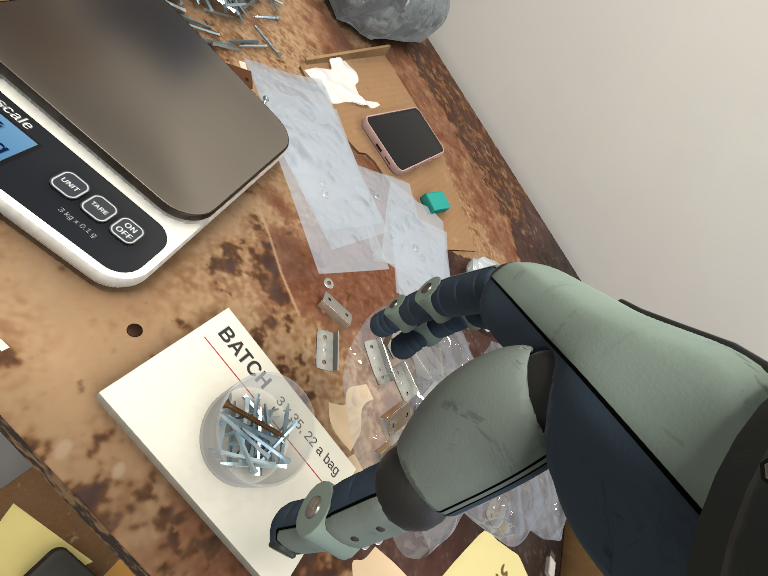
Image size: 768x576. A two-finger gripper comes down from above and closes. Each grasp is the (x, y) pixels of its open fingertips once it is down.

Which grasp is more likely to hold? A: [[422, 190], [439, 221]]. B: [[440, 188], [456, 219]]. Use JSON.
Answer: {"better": "A", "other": "misses"}

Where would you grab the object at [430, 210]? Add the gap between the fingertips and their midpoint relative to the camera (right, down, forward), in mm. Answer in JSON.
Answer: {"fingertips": [[422, 189], [439, 223]], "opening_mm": 45, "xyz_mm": [56, -97, 473]}

